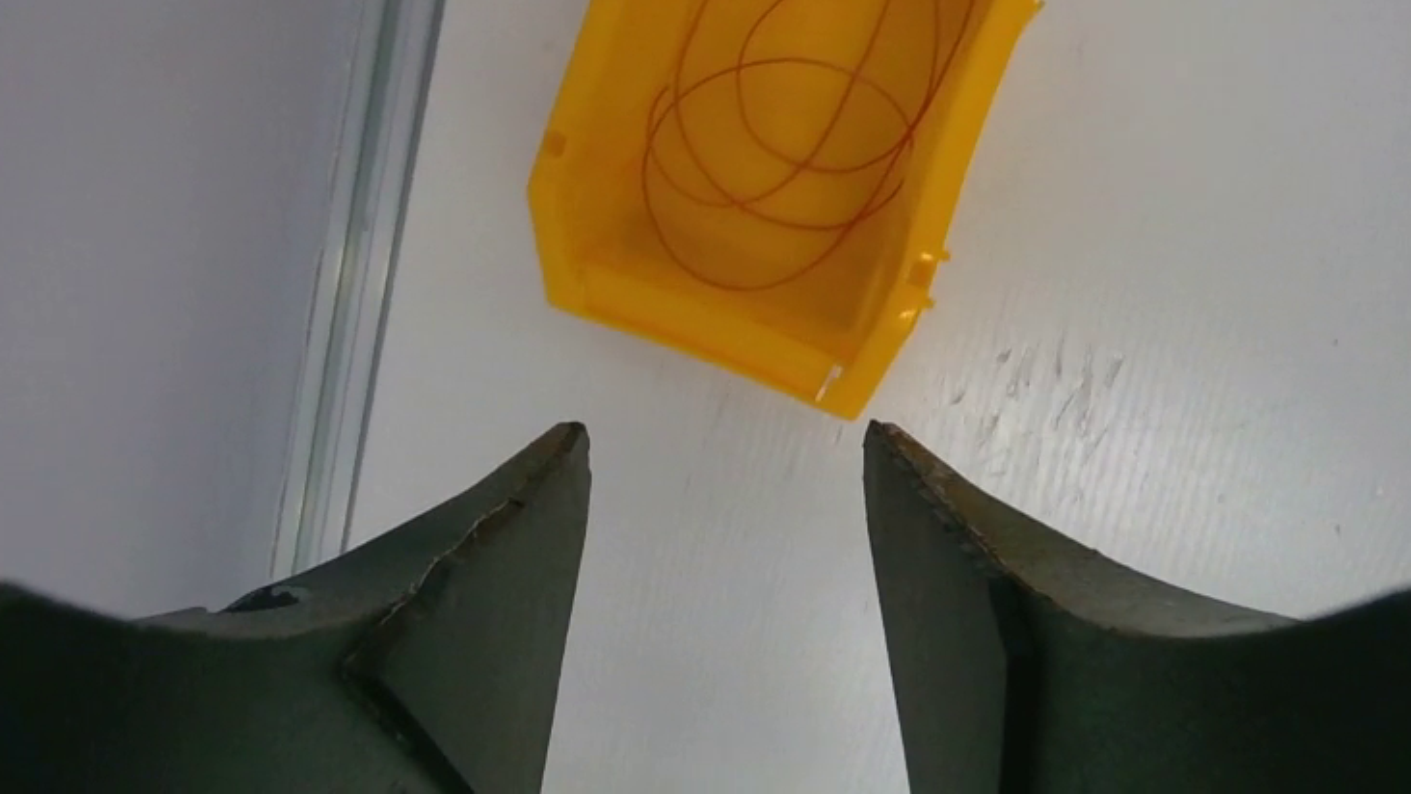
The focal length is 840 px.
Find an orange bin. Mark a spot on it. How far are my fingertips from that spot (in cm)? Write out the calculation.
Where the fingertips would meet: at (731, 445), depth ~ 14.9 cm
Orange bin: at (816, 2), depth ~ 31.1 cm
Ahead = object depth - fingertip depth = 31.1 - 14.9 = 16.2 cm
Right of the fingertips ~ 3.0 cm
Down from the fingertips ~ -14.4 cm
Total distance = sqrt(ahead**2 + right**2 + down**2) = sqrt(16.2**2 + 3.0**2 + (-14.4)**2) = 21.9 cm
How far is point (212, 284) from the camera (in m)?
0.321
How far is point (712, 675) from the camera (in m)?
0.345
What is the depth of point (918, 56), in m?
0.304
